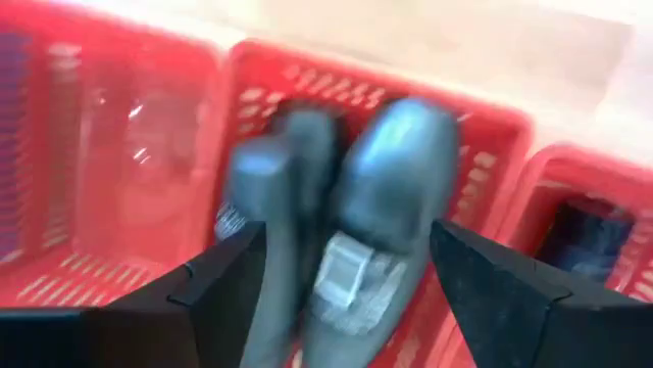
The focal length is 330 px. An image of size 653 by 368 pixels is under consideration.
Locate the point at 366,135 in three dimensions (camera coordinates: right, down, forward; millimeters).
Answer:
(15, -18, 122)

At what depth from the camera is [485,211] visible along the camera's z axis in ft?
0.429

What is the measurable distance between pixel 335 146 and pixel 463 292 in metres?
0.068

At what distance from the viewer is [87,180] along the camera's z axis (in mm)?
201

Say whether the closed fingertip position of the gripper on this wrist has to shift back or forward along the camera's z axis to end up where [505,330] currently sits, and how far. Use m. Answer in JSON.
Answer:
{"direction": "back", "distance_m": 0.037}

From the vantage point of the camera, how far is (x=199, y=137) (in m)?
0.188

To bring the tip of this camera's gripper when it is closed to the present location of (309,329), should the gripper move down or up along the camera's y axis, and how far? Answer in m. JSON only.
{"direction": "down", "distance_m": 0.040}

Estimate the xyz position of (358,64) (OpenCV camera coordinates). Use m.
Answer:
(0.017, -0.062, 0.172)

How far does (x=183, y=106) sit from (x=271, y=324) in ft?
0.418

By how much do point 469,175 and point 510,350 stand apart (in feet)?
0.250

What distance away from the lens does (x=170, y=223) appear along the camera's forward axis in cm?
20.3

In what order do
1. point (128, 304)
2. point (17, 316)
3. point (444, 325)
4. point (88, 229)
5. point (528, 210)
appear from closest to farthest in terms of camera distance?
point (17, 316) → point (128, 304) → point (444, 325) → point (528, 210) → point (88, 229)

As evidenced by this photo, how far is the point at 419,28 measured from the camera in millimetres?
165

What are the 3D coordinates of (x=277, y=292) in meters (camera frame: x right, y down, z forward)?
(-0.018, 0.041, 0.125)

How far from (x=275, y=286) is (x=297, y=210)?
3.1 centimetres

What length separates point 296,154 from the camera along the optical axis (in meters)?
0.119

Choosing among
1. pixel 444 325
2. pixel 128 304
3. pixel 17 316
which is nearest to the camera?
pixel 17 316

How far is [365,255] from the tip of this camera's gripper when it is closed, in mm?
11

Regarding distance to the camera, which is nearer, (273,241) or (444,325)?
(273,241)

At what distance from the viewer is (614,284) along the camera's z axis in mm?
177

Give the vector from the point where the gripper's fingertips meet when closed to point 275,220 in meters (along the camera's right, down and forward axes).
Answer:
(-0.028, -0.006, 0.008)

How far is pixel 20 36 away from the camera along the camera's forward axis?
15.2cm

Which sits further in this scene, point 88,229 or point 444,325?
point 88,229

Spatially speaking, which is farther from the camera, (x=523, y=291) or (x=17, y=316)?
(x=523, y=291)

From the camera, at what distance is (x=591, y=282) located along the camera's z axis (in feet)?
0.216

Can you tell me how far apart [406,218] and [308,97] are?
62 mm

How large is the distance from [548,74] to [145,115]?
0.216 meters
